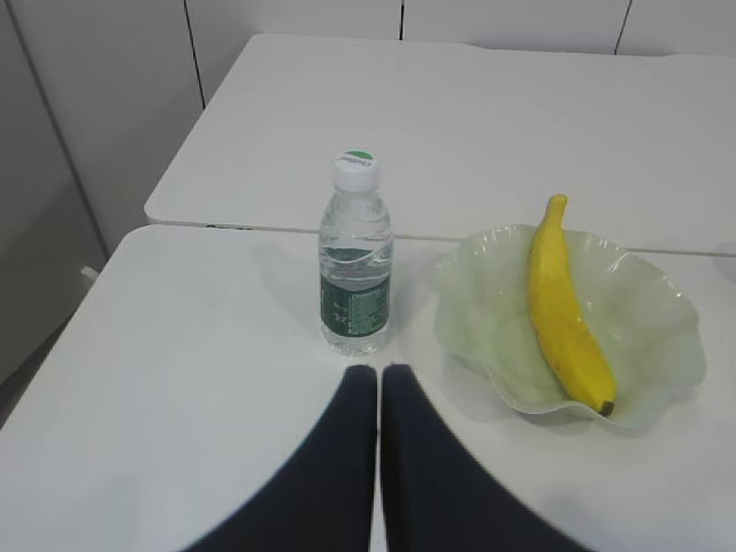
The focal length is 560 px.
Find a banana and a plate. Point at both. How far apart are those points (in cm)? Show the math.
Banana: pixel (564, 311), depth: about 47.7 cm
Plate: pixel (672, 345), depth: about 44.3 cm
Difference in the image plane: about 7.5 cm
Depth difference = 47.7 - 44.3 = 3.4 cm
Distance = sqrt(difference in the image plane^2 + depth difference^2) = sqrt(7.5^2 + 3.4^2) = 8.2 cm
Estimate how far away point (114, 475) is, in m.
0.39
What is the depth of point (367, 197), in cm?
39.2
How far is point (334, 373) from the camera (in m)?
0.47
